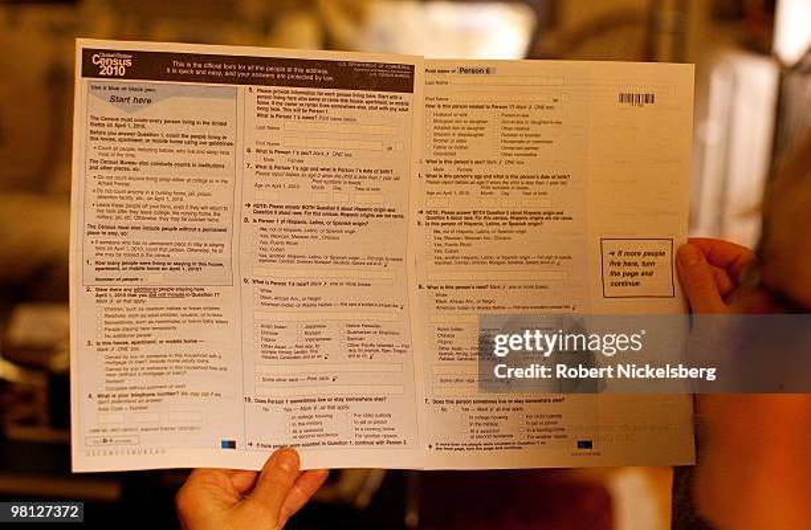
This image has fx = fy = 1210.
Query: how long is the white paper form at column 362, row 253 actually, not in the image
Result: approximately 41.0 centimetres
